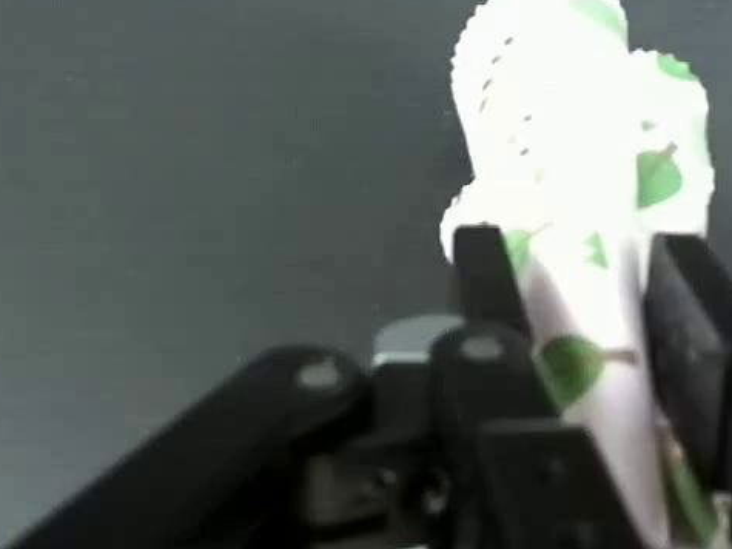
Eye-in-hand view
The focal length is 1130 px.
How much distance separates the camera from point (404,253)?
406 mm

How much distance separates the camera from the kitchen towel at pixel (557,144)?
182 mm

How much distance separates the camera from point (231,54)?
392 mm

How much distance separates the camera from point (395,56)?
381 mm

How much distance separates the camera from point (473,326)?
132 mm

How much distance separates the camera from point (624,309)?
163 mm

